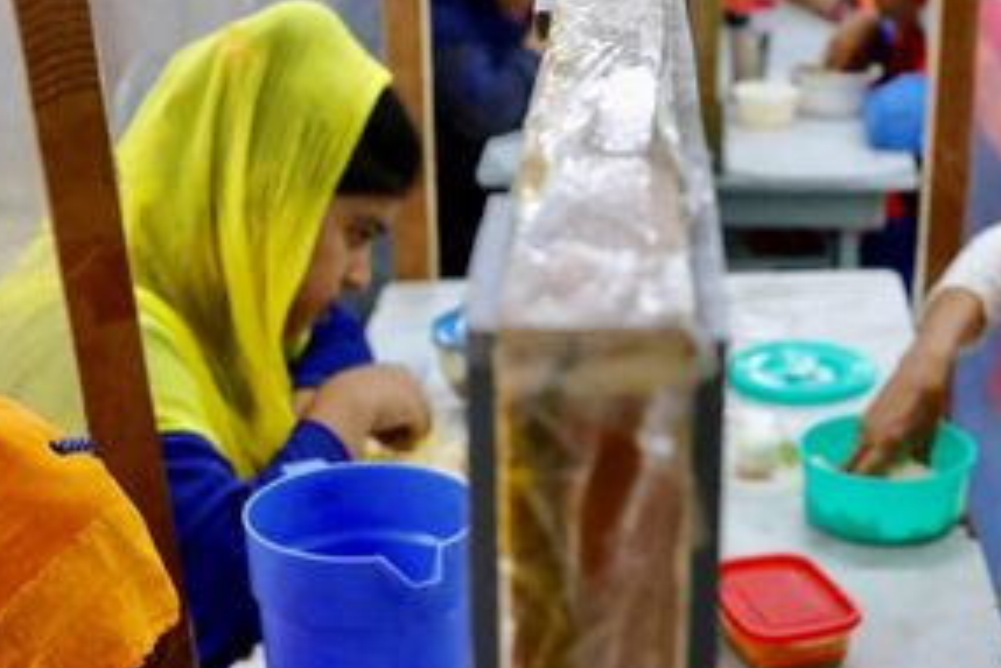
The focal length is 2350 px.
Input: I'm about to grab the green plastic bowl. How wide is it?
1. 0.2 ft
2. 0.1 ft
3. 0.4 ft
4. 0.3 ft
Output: 3
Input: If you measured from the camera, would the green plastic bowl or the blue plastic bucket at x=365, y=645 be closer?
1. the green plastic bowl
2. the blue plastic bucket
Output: 2
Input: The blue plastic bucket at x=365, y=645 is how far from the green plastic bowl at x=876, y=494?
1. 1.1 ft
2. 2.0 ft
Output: 2
